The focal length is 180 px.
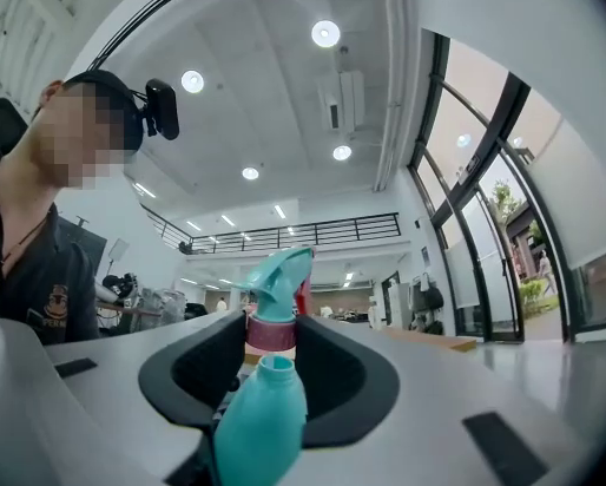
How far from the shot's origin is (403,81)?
2.428 metres

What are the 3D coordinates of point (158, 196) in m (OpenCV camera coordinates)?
(-5.788, -1.816, 5.619)

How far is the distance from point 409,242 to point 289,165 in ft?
12.685

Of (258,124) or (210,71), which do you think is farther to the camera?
(258,124)

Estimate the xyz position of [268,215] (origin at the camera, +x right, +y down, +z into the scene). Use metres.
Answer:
(-1.247, -0.998, 6.276)

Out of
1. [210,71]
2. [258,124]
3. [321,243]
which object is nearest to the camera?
[210,71]

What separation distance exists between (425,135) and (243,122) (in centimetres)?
420.1

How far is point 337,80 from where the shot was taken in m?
2.804

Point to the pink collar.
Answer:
(270, 334)

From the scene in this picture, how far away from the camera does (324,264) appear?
5.155 m

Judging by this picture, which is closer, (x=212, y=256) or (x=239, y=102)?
(x=239, y=102)

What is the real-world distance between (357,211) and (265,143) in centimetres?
323.7

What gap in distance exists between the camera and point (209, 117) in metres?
3.346

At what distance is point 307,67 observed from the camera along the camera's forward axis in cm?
264.3

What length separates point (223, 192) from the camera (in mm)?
5740

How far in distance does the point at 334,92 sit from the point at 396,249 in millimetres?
3941

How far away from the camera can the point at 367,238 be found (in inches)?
188.50

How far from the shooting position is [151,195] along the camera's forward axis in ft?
17.849
